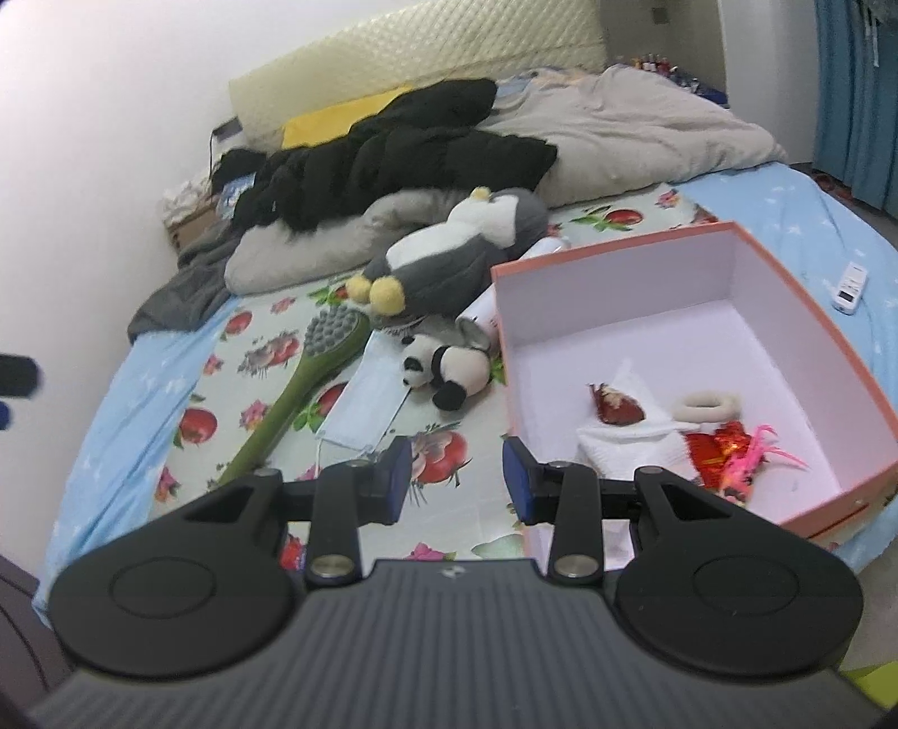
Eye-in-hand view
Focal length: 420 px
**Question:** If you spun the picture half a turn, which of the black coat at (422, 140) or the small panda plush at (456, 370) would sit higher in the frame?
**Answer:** the small panda plush

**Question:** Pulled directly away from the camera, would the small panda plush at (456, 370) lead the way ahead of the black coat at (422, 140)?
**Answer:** no

